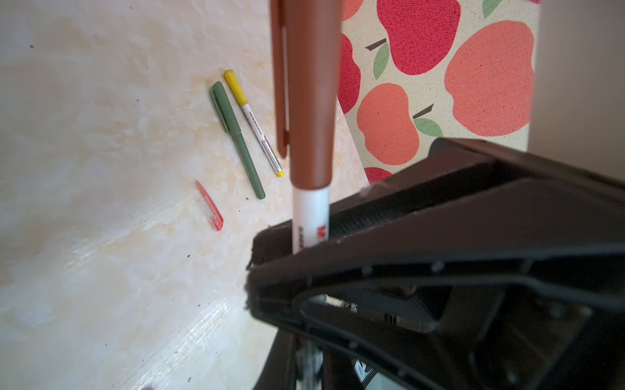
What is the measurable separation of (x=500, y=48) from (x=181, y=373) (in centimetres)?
62.6

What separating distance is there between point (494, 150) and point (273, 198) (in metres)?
0.25

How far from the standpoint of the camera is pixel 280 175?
1.030ft

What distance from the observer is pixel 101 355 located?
15.4 cm

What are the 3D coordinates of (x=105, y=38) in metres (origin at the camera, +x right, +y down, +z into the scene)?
(-0.176, -0.124, 0.190)

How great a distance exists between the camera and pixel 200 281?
21.2 centimetres

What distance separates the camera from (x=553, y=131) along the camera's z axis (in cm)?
7.0

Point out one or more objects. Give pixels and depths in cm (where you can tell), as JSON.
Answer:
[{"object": "green pen", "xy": [236, 138], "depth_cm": 26.6}, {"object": "yellow cap", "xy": [236, 86], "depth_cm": 27.6}, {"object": "brown cap", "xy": [306, 101]}, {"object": "white pen", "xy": [311, 208], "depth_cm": 5.6}, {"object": "clear red cap", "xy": [211, 208]}]

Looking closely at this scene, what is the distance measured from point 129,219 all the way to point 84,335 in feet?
0.25

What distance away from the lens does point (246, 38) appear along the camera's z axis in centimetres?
32.0

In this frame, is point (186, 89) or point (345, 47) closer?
point (186, 89)

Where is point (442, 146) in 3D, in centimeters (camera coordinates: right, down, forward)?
(5.6, -1.7, 9.1)

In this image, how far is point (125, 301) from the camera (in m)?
0.17

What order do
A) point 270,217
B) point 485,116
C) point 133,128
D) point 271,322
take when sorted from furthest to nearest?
1. point 485,116
2. point 270,217
3. point 133,128
4. point 271,322

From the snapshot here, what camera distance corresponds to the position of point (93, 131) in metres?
0.17

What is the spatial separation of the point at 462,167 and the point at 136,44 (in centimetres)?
28.2

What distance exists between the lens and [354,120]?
0.57m

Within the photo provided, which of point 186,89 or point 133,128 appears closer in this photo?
point 133,128
